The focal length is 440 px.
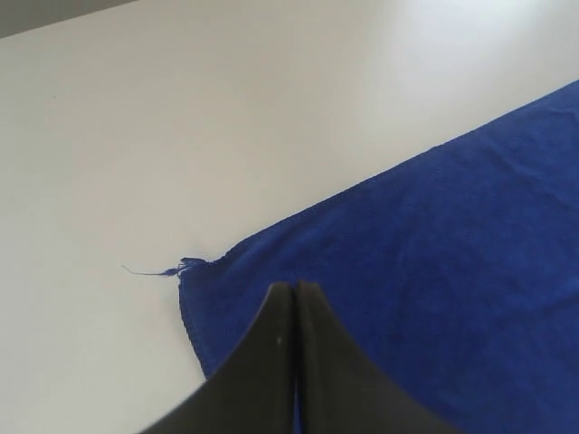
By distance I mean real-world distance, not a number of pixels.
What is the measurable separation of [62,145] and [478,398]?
1.190 feet

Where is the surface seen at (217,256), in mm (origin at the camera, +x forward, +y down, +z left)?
(332, 44, 52)

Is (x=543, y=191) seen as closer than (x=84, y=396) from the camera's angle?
No

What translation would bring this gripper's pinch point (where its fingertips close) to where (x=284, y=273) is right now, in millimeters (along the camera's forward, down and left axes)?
(203, 24, 4)

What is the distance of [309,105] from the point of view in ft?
1.346

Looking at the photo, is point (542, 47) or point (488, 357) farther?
point (542, 47)

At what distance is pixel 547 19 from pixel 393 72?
0.204 meters

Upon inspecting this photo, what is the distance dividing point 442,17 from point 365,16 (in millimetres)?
85

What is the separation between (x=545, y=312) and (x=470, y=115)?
0.605 feet

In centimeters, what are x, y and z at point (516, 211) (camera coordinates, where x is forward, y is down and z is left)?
(37.0, 1.2, -18.8)

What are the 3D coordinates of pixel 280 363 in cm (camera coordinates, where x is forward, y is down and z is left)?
(7.8, 2.9, 0.1)

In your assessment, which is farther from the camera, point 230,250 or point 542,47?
point 542,47

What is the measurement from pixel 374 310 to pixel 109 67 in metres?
0.310

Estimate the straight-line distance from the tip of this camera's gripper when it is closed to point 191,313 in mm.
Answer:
203

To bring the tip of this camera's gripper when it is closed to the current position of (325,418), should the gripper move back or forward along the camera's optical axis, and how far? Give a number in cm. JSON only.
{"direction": "back", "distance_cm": 5.8}

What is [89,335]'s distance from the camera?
30.0cm

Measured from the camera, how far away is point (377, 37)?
456 millimetres

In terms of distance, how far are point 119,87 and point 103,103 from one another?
0.071ft

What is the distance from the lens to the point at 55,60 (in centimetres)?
40.2

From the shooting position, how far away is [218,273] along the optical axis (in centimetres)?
31.9

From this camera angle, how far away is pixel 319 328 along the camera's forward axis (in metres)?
0.090

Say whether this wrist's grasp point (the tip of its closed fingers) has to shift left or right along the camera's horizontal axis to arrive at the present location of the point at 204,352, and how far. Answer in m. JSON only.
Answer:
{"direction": "left", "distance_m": 0.057}

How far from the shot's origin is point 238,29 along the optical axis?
1.450 ft

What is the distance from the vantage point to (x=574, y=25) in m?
0.492

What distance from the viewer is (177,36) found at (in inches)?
16.91
